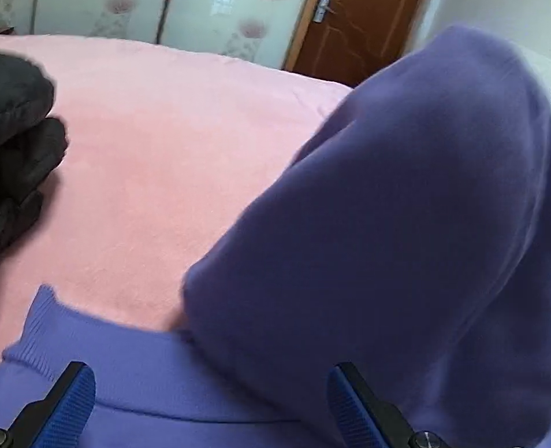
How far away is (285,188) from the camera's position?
13.5 centimetres

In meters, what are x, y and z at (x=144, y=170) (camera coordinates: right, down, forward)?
(-0.141, -0.061, 0.367)

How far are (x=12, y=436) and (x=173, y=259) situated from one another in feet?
0.724

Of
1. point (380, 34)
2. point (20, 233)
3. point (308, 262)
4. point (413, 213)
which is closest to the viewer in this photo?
point (413, 213)

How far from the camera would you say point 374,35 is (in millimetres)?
2398

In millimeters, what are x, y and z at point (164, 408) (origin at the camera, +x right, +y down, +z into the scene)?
(-51, 87, 145)

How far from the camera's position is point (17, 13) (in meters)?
1.232

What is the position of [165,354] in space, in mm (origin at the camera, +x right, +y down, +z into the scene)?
(-57, 69, 172)

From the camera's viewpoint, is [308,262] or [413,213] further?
[308,262]

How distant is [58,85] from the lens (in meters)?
0.532

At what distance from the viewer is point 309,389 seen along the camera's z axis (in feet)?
0.479

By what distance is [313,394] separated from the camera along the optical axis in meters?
0.146

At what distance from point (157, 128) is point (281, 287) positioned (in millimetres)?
405

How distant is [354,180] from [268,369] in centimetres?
9.3

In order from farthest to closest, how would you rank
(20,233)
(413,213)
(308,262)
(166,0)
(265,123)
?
(166,0), (265,123), (20,233), (308,262), (413,213)

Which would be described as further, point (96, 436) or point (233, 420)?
point (233, 420)

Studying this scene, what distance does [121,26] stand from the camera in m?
1.482

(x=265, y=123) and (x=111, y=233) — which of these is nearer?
(x=111, y=233)

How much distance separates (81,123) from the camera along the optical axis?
0.420 meters

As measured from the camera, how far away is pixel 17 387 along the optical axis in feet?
0.382

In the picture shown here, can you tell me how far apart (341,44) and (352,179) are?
8.854 feet

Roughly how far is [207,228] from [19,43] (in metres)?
1.019

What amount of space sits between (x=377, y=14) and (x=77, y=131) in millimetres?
2635
